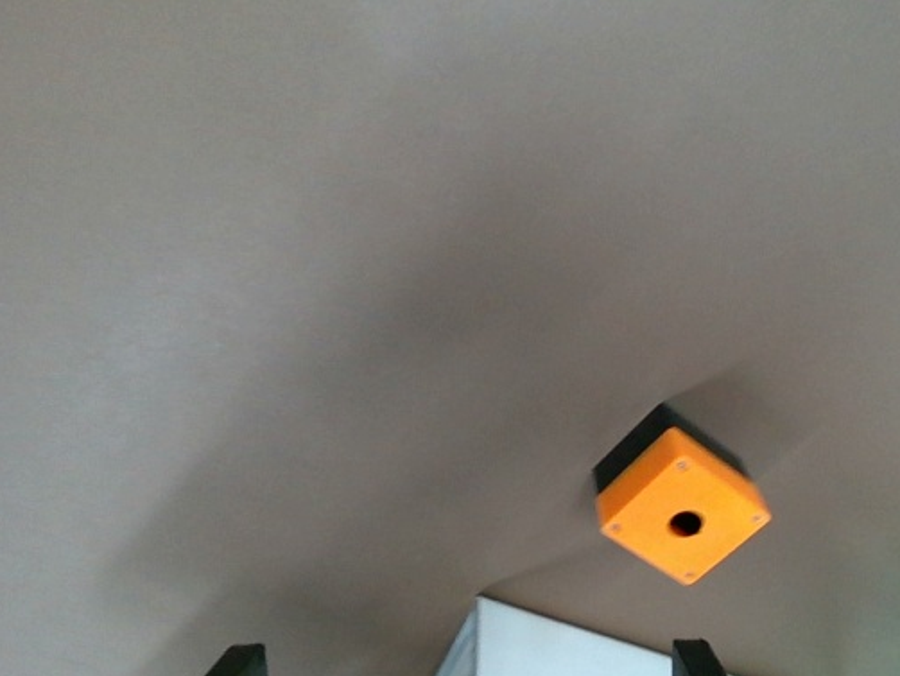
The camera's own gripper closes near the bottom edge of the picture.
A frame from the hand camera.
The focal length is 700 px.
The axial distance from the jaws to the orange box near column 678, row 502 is 0.248 metres.
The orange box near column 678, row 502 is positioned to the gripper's right.
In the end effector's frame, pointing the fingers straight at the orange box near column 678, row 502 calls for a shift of 0.110 metres to the right and 0.029 metres down.
